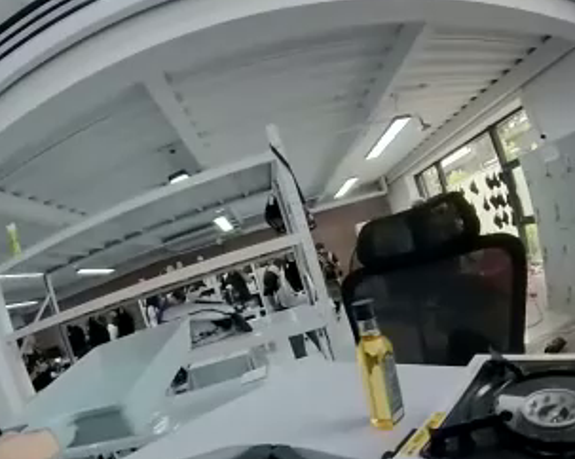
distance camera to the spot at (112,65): 1.34m
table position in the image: (293,410)
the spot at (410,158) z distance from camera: 4.68m
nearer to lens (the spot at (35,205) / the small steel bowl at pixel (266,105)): Not in view
